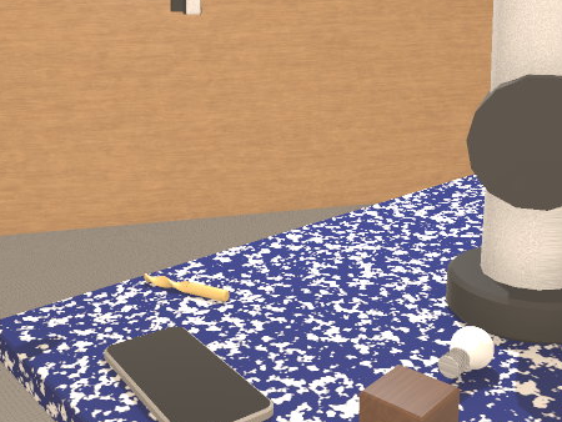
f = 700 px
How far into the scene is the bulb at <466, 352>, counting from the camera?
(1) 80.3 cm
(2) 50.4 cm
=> (2) 50.4 cm
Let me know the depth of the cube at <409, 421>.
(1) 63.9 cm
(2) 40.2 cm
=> (2) 40.2 cm
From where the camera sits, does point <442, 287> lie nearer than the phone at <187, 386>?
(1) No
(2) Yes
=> (1) No
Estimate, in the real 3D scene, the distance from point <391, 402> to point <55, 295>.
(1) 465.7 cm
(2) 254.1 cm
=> (2) 254.1 cm
